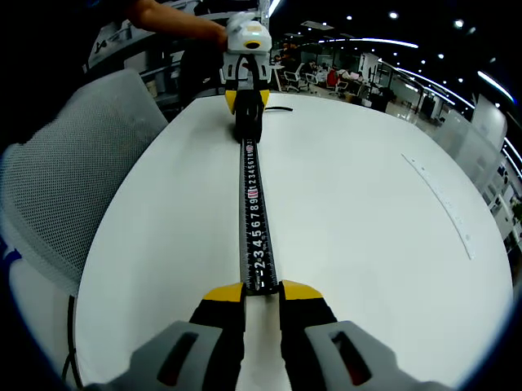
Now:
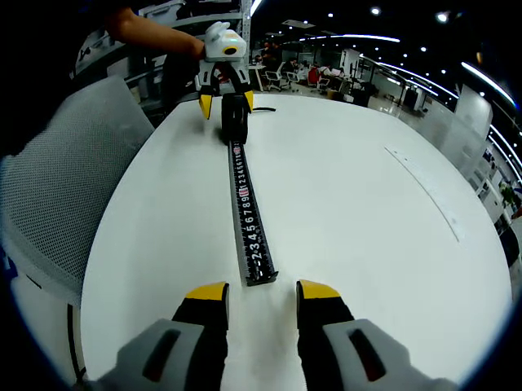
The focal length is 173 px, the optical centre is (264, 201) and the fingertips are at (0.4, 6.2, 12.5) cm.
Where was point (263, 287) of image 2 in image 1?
[263, 299]
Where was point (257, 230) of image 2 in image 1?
[263, 236]
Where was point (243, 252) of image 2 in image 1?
[245, 260]
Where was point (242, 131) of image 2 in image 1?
[256, 129]
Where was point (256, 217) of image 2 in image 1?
[263, 222]
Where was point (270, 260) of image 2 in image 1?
[274, 271]
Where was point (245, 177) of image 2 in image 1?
[256, 178]
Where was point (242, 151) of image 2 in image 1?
[255, 149]
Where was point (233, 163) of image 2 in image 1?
[244, 161]
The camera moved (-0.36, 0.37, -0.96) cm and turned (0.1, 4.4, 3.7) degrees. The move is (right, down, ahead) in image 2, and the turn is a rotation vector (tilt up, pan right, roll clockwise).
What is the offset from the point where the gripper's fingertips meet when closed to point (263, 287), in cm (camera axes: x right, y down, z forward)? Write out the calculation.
Same point in image 1: (263, 299)
Lens distortion: too large to triangulate
Depth ≈ 13.4 cm
Right of the camera ≈ -0.1 cm
Down from the camera ≈ 7.4 cm
Offset = (right, down, depth) − fingertips = (-0.1, 7.4, 13.4) − (0.4, 6.2, 12.5) = (-0.5, 1.2, 0.9) cm
Between the fingers? maybe
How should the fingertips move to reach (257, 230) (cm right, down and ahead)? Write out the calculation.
Same point in image 1: (263, 236)
Lens distortion: small
With the camera's turn undone = (263, 236) rotated by (-0.1, -4.4, -3.7) degrees = (252, 237)
Shift in y = 237 − 230 = 7 px, too small to triangulate
Depth ≈ 15.6 cm
Right of the camera = (x − centre x) × depth ÷ focal length = (257 − 264) × 15.6 ÷ 173 = -0.6 cm
Down from the camera = (y − centre y) × depth ÷ focal length = (230 − 201) × 15.6 ÷ 173 = 2.6 cm
Offset = (right, down, depth) − fingertips = (-0.6, 2.6, 15.6) − (0.4, 6.2, 12.5) = (-1.0, -3.6, 3.1) cm
Between the fingers? no
